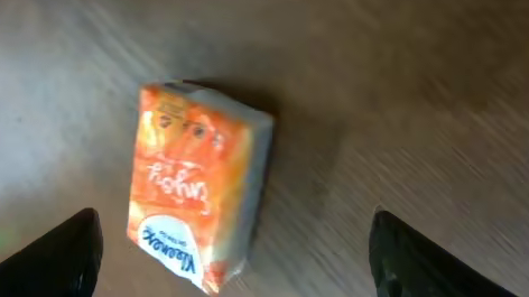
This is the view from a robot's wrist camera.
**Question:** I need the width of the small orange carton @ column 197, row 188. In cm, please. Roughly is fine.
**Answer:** Approximately 5cm.

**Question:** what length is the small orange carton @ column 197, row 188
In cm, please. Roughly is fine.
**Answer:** Approximately 7cm.

